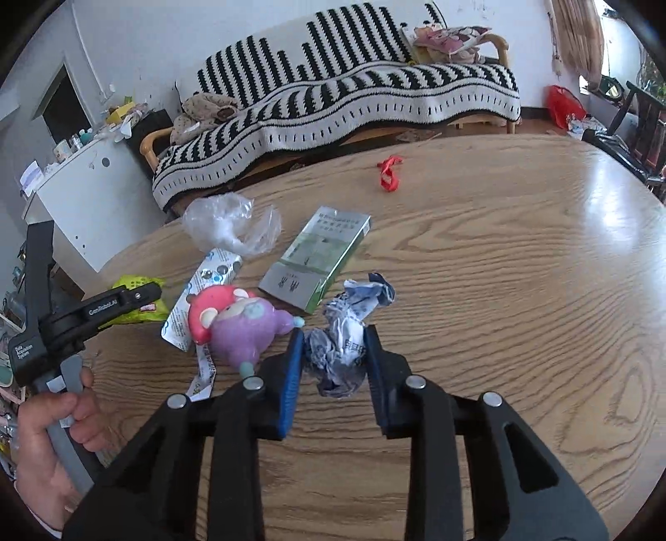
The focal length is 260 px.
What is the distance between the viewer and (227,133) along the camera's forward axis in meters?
0.829

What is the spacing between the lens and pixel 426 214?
0.226m

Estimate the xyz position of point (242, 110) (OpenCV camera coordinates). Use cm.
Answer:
(-44.4, -78.8, 100.2)

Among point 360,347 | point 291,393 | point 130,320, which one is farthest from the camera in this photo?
point 130,320

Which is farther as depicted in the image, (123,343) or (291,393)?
(123,343)

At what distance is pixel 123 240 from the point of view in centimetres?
110.7

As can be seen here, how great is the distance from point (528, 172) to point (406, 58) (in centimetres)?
124.3

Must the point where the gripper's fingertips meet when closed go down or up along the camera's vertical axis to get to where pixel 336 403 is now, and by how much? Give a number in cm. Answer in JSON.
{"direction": "down", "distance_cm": 4.3}

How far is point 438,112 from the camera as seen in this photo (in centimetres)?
73.5

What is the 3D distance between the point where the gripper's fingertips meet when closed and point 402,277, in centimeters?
8.5

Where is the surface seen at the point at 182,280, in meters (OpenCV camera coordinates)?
(-0.186, 0.010, 0.276)

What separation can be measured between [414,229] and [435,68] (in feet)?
3.045

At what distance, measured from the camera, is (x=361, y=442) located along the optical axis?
121 mm

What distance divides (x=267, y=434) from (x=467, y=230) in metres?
0.210

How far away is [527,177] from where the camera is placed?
22.1 cm

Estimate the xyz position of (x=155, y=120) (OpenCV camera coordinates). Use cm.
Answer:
(-111.7, -95.3, 109.0)

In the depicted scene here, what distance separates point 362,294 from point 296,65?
143.3 cm

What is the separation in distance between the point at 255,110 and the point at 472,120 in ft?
2.826

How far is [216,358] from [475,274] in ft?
0.703

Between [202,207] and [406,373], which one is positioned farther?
[202,207]

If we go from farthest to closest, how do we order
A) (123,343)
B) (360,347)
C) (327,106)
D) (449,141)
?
1. (327,106)
2. (449,141)
3. (123,343)
4. (360,347)

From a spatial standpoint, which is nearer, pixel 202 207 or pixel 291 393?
pixel 291 393

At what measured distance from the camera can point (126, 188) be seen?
3.754ft

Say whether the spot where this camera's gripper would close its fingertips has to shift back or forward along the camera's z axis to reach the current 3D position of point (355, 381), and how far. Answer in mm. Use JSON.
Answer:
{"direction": "back", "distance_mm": 26}

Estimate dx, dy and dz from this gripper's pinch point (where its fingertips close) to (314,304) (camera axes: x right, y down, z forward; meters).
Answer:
(-0.015, -0.013, 0.057)

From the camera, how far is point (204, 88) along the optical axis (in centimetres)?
106.1

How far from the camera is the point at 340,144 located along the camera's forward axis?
0.852 metres
